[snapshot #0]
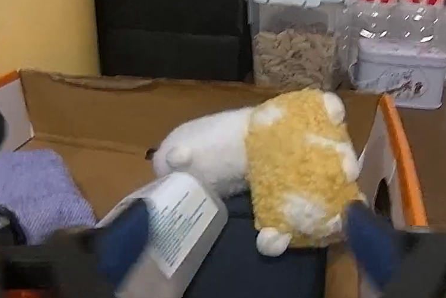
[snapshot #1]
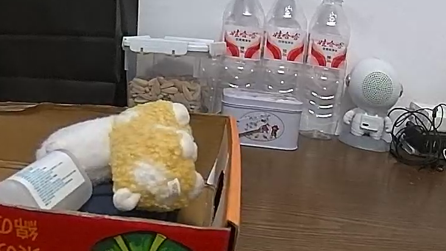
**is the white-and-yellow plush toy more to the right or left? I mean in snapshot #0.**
Right

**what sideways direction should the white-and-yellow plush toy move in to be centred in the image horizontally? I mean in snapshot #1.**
Right

